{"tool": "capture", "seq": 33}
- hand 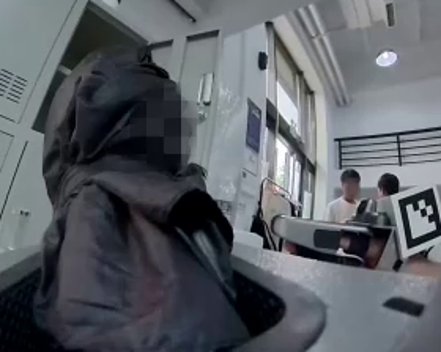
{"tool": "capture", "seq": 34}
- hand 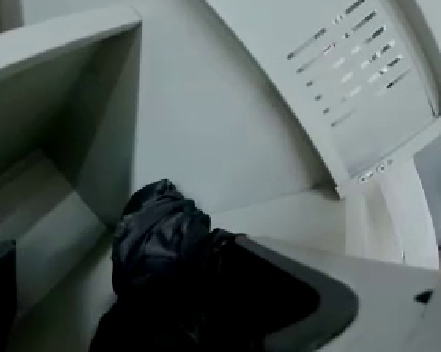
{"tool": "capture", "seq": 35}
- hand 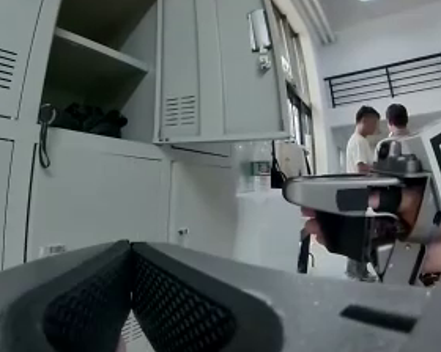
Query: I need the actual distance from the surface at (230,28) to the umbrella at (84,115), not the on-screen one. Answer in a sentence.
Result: In the real scene, the surface at (230,28) and the umbrella at (84,115) are separated by 1.1 ft, point to point.
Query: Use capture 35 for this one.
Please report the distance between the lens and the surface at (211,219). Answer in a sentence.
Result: From where the picture was taken, the surface at (211,219) is about 2.1 ft away.
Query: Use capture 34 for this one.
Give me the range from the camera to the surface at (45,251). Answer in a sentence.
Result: The depth of the surface at (45,251) is 1.1 ft.
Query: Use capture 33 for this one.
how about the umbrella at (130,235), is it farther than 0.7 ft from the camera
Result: Nope
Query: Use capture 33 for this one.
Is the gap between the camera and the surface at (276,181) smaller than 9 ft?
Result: Nope
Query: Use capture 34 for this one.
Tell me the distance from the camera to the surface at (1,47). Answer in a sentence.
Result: The z-distance from the camera to the surface at (1,47) is 0.2 ft.
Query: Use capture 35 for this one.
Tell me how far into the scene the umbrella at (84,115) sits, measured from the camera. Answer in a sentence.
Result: The scene depth at the umbrella at (84,115) is 1.2 ft.
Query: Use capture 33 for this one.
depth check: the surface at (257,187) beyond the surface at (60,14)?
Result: Yep
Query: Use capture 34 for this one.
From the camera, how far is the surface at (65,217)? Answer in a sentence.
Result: The z-distance from the camera to the surface at (65,217) is 1.2 ft.
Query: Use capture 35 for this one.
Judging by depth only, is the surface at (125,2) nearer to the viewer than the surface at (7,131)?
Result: Nope
